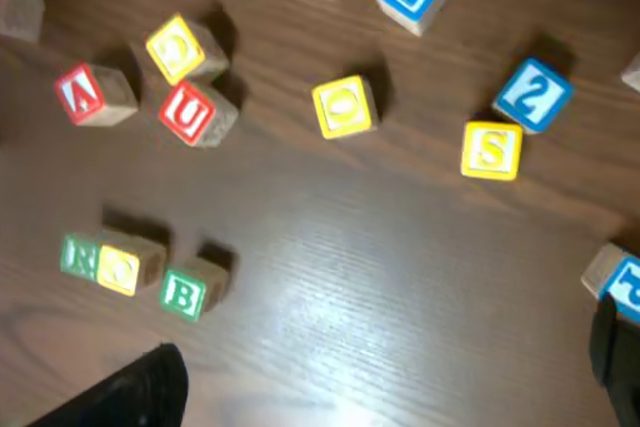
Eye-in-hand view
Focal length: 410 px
With respect to the gripper, is the yellow cube located at <491, 139> located on the left or on the right? Format: JSON
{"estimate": "right"}
How far do I shift left or right to line up with the green-faced cube located at <80, 247> in mm? Format: JSON Positive means right.
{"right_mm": -209}
